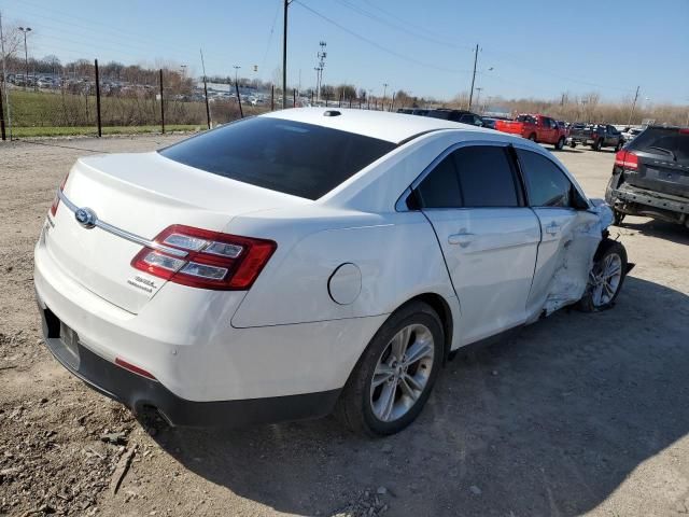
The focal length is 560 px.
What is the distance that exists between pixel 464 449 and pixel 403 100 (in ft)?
238

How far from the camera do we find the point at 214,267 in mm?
2154

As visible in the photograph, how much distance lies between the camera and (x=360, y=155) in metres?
2.93

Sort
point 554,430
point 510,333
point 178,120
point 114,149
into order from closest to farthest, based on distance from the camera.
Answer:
point 554,430
point 510,333
point 114,149
point 178,120

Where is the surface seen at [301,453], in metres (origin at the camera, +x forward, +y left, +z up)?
(2.83, 0.22, -0.99)

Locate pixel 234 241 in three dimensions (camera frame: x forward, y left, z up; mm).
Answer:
(2182, 431, 65)

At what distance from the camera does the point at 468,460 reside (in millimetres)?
2906

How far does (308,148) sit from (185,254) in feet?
3.90

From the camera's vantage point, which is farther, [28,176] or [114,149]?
[114,149]

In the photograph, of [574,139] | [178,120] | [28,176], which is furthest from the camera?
[574,139]

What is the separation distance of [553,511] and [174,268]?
2037 mm

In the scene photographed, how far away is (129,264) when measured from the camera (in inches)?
89.3

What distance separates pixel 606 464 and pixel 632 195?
6809 mm

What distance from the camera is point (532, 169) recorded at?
4.02 m

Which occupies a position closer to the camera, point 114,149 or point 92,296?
point 92,296

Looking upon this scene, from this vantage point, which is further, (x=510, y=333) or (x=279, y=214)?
(x=510, y=333)

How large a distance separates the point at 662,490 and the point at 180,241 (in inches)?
105

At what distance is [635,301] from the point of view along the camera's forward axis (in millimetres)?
5793

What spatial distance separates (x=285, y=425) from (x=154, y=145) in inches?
564

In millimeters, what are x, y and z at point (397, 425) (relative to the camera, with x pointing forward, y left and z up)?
(3059, -292, -917)

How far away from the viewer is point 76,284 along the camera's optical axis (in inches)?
98.0

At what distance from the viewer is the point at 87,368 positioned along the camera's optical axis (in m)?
2.46

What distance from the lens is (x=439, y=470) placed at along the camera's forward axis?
2803 millimetres
